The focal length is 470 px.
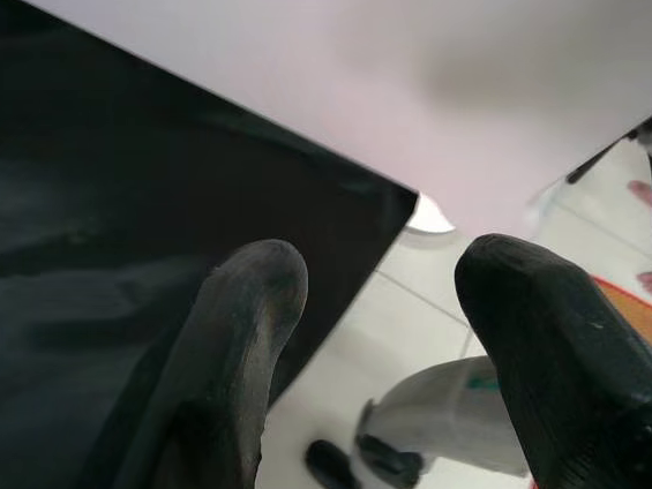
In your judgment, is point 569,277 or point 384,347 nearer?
point 569,277

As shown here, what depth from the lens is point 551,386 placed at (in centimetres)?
6.5

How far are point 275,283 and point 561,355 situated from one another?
0.153 ft

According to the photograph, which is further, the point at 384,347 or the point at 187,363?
the point at 384,347

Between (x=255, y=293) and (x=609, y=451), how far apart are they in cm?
5.2

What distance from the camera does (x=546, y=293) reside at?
0.227ft

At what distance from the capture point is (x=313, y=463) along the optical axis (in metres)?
0.778

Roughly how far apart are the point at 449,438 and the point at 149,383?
37.8 cm

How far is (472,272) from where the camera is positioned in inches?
3.61

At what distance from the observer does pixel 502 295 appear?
0.267ft

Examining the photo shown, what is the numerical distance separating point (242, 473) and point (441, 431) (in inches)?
14.50

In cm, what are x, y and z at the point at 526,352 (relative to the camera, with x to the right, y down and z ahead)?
(3.1, 1.7, 7.2)

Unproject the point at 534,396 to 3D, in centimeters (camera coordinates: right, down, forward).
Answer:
(3.1, 2.3, 7.0)

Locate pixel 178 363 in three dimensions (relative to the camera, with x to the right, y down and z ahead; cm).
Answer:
(-1.9, 1.6, 6.2)

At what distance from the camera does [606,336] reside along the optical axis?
61 millimetres

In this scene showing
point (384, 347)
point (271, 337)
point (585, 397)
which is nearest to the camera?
point (585, 397)

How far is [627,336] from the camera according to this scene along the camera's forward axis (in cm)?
6.0

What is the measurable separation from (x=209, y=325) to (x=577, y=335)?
1.97 inches

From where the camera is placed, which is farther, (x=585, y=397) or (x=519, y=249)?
(x=519, y=249)

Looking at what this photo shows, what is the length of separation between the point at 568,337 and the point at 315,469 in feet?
2.606

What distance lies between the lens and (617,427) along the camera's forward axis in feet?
0.180

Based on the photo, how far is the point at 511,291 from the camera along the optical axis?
0.256ft

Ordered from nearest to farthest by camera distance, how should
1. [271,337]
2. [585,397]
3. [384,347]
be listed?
[585,397], [271,337], [384,347]
